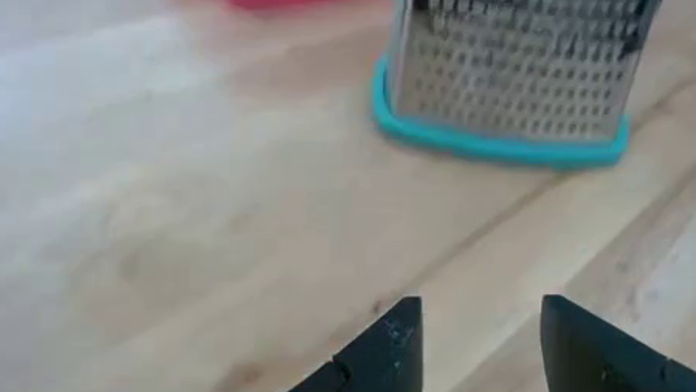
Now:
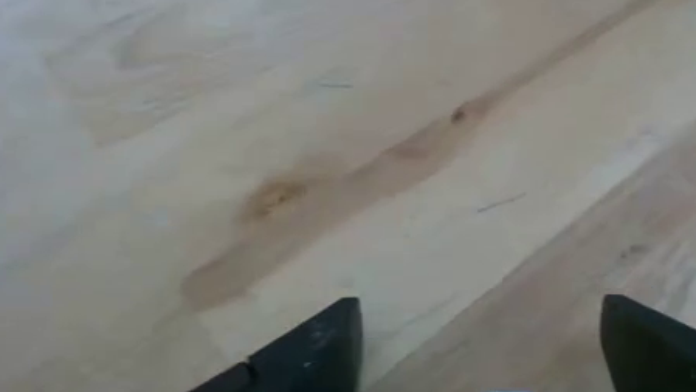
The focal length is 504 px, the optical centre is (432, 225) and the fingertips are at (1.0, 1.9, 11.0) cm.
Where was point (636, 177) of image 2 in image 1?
[505, 347]
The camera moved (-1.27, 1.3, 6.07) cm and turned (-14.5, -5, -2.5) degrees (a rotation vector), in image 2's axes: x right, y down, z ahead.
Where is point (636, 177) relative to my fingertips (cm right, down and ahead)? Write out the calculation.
In image 1: (505, 347)
Lens distortion: small
With the camera's turn undone = (505, 347) rotated by (14.5, 5, 2.5) degrees = (545, 222)
Shift in x = 545 - 636 = -91 px
Pixels from centre = 545 - 432 = 113 px
Depth = (focal length * move right - pixels from centre * move ahead) / shift = (504 * (-1.27) - 113 * 6.07) / (-91) = (-640.08 - 685.91) / (-91) = -1325.99 / (-91) = 14.6 cm
Right of the camera = (x - centre x) * depth / focal length = (636 - 432) * 14.6 / 504 = 5.9 cm
Down from the camera = (y - centre y) * depth / focal length = (177 - 225) * 14.6 / 504 = -1.4 cm
Offset = (right, down, depth) - fingertips = (5.9, -1.4, 14.6) - (1.0, 1.9, 11.0) = (4.9, -3.3, 3.6) cm
Would the fingertips close on that exact spot? no
